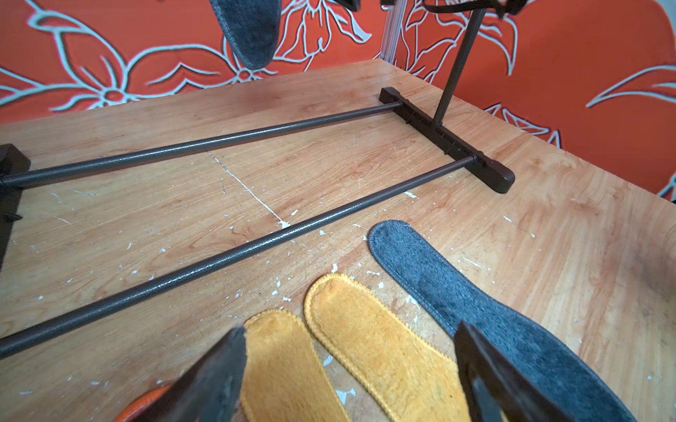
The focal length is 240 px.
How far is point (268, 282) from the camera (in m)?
0.23
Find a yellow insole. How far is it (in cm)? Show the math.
Position in the image: (407, 374)
Edges: (363, 385), (410, 329)
Size in the image = √((410 − 363)² + (385 − 329)²) = 73 px
Actual size ≈ 5.8 cm
Distance = focal length × actual size / size in the image = 240 × 5.8 / 73 = 19.1 cm
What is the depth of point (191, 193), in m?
0.29
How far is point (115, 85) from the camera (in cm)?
39.8
